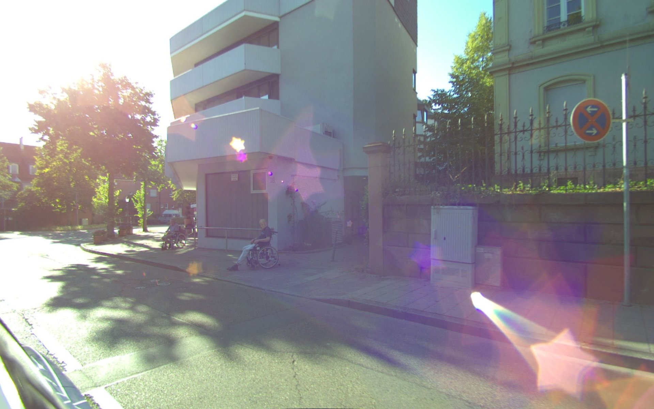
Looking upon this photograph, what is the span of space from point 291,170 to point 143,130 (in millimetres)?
11268

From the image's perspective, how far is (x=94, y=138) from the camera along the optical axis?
20.8 m

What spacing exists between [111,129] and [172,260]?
10.6 meters

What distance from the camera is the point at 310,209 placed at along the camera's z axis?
1303cm

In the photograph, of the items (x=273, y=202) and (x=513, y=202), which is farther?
(x=273, y=202)

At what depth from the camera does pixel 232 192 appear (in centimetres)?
1300

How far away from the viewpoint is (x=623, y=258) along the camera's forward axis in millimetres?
4985

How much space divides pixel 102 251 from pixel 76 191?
25.2 metres

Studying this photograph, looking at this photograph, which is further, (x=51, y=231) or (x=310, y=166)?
(x=51, y=231)

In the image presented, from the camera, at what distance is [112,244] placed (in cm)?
1801

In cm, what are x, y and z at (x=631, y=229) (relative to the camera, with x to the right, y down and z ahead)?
(448, 36, 491)

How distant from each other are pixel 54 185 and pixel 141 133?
22.4m

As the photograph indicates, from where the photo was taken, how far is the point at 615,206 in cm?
503

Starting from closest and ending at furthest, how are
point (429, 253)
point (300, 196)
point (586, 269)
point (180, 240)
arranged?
point (586, 269), point (429, 253), point (300, 196), point (180, 240)

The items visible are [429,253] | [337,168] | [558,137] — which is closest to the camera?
[429,253]

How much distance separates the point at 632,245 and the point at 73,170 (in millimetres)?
41617

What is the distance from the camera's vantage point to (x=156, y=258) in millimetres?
11838

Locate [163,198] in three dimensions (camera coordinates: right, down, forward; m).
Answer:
(-31.30, -1.02, 67.03)

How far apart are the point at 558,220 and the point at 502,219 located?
82cm

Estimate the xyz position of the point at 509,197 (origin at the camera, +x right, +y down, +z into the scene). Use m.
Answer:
(3.22, -0.10, 5.85)

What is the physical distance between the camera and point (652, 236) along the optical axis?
4.72 metres

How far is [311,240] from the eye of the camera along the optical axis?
12352 mm

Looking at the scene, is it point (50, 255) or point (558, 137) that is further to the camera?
point (50, 255)
